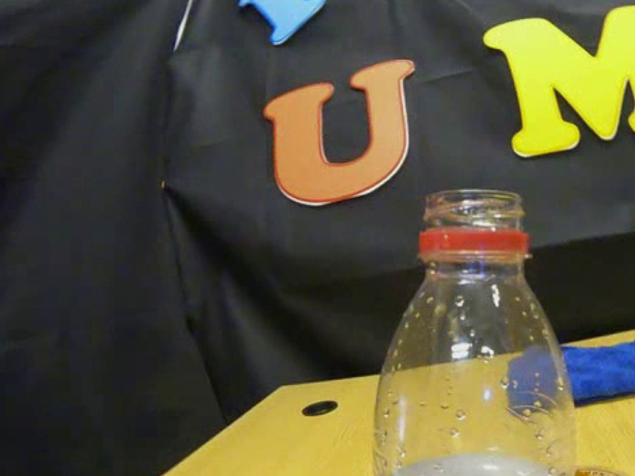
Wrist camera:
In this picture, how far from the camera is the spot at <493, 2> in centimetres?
Roughly 63.2 cm.
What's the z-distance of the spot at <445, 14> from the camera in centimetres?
Roughly 67.2 cm.
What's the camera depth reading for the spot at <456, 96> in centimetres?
Roughly 64.4 cm.
